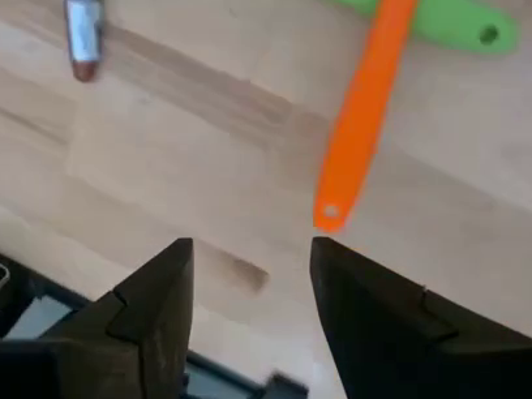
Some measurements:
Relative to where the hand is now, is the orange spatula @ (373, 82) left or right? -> Right.
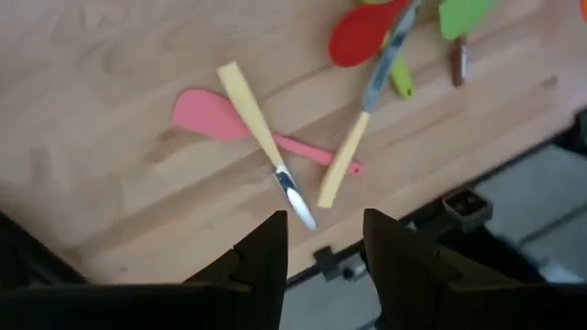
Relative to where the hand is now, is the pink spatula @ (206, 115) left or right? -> Left.
